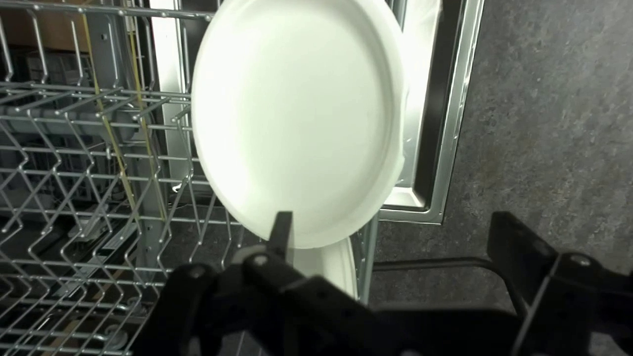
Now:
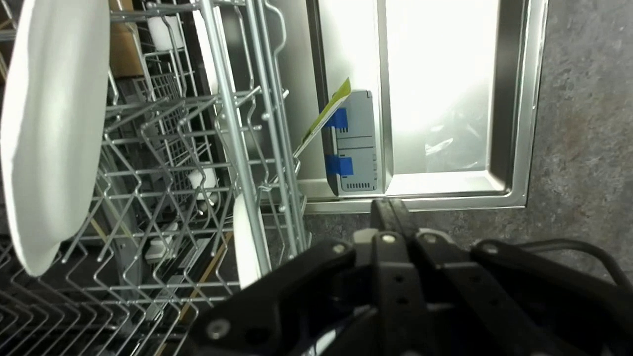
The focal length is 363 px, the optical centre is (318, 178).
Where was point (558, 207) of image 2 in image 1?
[474, 228]
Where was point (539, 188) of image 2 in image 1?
[459, 209]
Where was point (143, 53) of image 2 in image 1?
[92, 31]
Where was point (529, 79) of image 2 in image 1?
[454, 112]
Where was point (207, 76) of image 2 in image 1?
[158, 63]
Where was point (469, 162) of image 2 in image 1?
[397, 179]
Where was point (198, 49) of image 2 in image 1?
[151, 35]
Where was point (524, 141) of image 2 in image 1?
[445, 166]
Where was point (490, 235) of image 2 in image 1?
[414, 247]
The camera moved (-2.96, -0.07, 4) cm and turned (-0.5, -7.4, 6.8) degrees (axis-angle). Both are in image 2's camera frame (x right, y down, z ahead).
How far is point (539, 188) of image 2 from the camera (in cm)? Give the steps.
Match in image 1: (459, 209)
Lens distortion: small
With the camera's turn undone = (459, 209) rotated by (0.5, 7.4, -6.8) degrees = (519, 187)
Shift in x = 519 - 539 = -20 px
Pixels from centre = 519 - 318 = 201 px
Depth = (focal length × move right - pixels from centre × move ahead) / shift = (363 × (-2.96) - 201 × 4) / (-20) = (-1074.48 - 804) / (-20) = -1878.48 / (-20) = 93.9 cm
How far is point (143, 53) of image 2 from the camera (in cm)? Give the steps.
Match in image 1: (92, 31)
Lens distortion: small
With the camera's turn undone = (92, 31) rotated by (0.5, 7.4, -6.8) degrees = (137, 61)
Shift in y = 61 - 53 = 8 px, too small to triangulate
Depth by eye ≈ 58.1 cm
